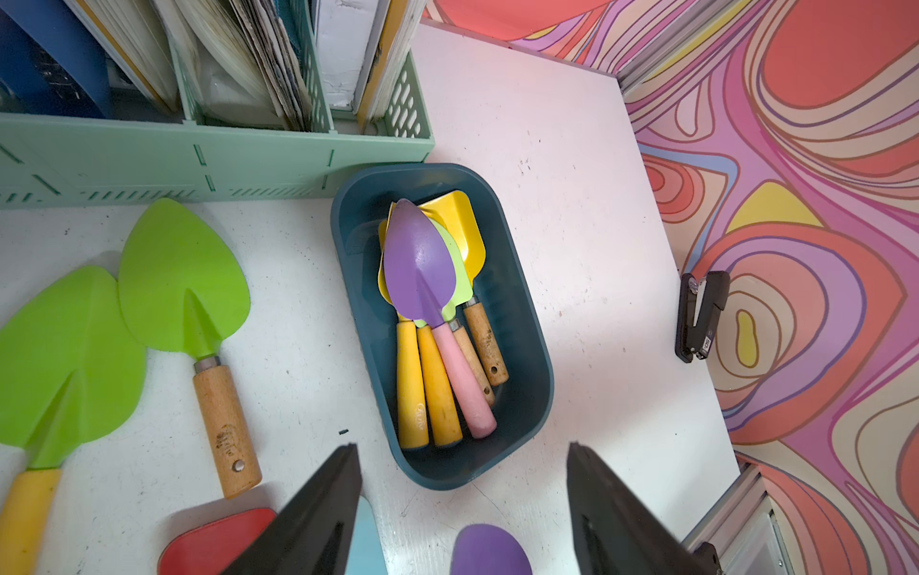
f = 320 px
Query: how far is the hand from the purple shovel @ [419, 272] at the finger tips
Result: 20.1 cm
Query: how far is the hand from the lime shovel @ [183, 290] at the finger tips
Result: 24.7 cm
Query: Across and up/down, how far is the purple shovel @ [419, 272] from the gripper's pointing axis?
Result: left: 3.7 cm and down: 3.3 cm
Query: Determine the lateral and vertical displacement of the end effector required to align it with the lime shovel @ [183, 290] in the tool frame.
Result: left: 20.1 cm and down: 2.2 cm
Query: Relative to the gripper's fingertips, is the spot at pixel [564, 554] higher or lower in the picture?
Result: lower
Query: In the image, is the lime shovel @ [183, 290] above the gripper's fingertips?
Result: yes
